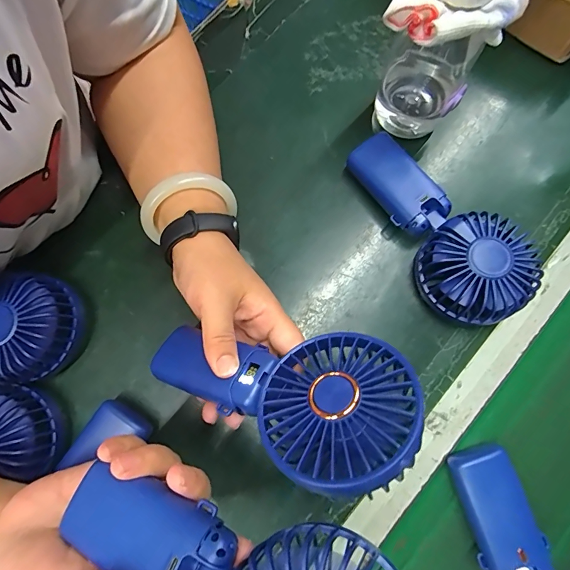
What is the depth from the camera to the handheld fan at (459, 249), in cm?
31.0
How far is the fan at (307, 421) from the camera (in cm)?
23.6
